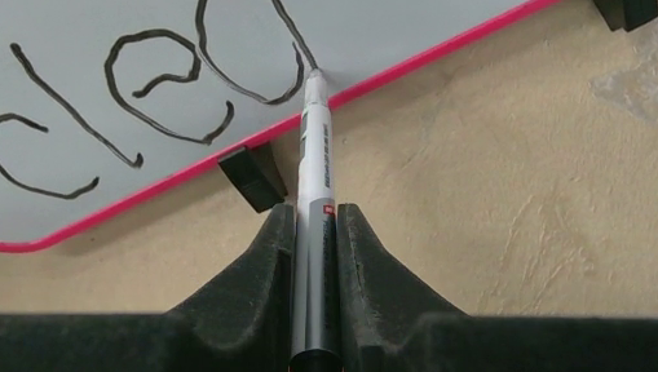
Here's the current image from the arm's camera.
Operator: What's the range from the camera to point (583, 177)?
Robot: Point (583, 177) sits about 21.8 cm away.
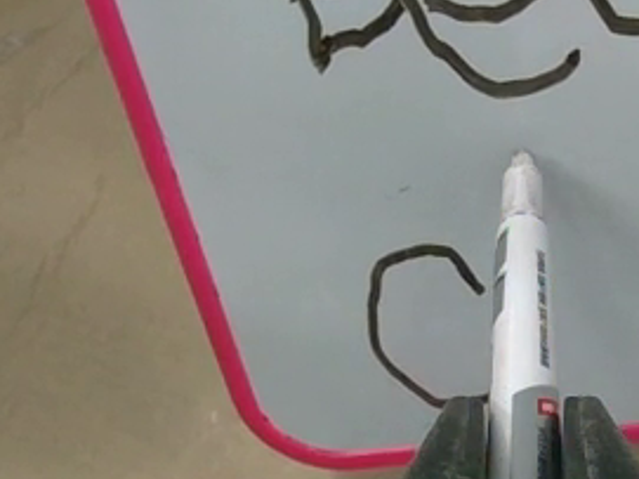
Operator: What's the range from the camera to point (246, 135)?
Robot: Point (246, 135) sits about 22.6 cm away.
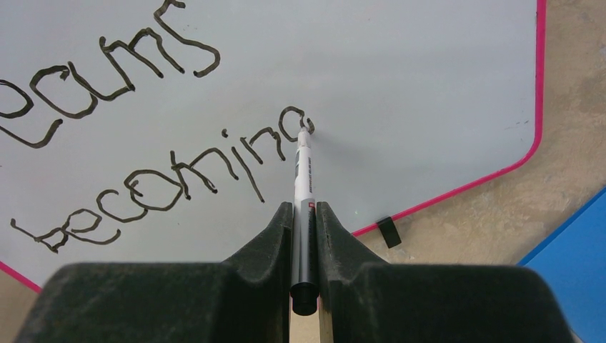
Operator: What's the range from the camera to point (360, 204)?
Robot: Point (360, 204) sits about 23.5 cm away.
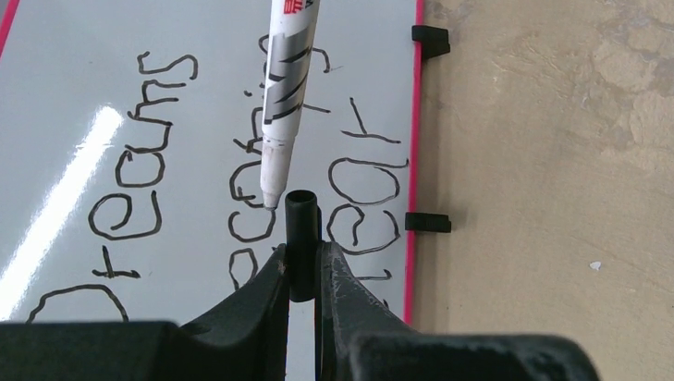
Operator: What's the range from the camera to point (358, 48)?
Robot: Point (358, 48) sits about 31.5 cm away.
